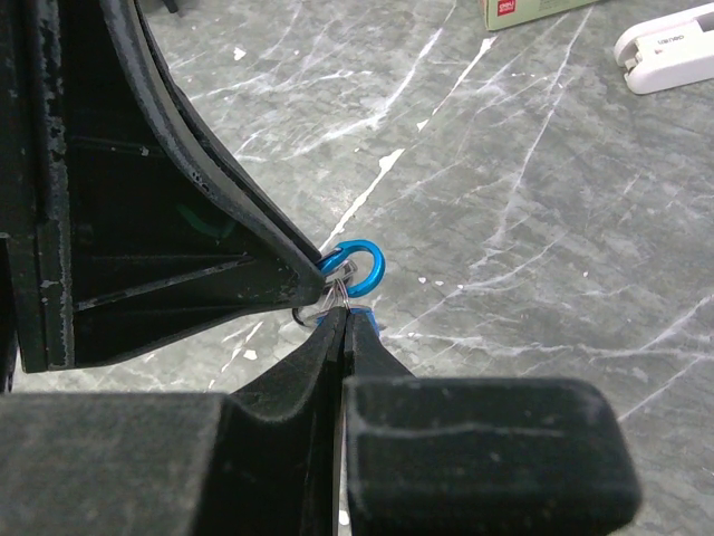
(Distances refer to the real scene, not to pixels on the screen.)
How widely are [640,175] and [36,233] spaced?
0.310m

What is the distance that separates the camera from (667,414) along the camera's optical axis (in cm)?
23.1

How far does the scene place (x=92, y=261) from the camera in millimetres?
97

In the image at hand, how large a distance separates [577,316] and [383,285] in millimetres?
117

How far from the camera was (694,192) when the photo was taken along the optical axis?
266 millimetres

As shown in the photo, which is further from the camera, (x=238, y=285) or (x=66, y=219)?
(x=238, y=285)

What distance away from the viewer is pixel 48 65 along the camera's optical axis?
67mm

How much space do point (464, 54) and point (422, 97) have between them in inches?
1.94

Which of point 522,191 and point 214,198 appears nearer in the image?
point 214,198

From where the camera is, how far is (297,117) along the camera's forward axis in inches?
13.50

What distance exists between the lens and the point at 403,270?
0.936 feet

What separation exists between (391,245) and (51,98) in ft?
0.766

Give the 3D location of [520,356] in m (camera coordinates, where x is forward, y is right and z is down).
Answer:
(0.255, 0.090, 0.053)

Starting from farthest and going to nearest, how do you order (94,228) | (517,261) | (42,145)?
(517,261) → (94,228) → (42,145)

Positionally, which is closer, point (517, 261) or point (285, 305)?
point (285, 305)

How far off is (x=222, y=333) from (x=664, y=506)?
0.269 metres

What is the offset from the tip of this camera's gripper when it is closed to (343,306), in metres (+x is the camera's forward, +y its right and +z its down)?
(0.007, -0.005, -0.002)

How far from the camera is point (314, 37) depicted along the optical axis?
14.48 inches

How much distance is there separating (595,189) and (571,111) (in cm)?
6.1

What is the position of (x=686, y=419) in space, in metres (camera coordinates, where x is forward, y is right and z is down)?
(0.228, 0.169, 0.081)

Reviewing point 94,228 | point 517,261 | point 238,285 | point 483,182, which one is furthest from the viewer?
point 483,182

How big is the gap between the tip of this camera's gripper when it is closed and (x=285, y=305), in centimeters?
2.5

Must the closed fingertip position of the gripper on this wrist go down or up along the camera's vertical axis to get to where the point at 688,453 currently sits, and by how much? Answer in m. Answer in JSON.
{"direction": "down", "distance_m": 0.080}

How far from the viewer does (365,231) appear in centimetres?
30.0

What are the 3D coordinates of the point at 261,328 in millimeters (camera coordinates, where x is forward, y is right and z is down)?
(291, -69, 42)

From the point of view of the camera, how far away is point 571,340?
252 mm

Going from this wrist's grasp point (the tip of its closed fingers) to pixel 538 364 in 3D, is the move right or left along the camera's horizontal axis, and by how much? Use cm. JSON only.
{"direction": "right", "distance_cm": 10.3}
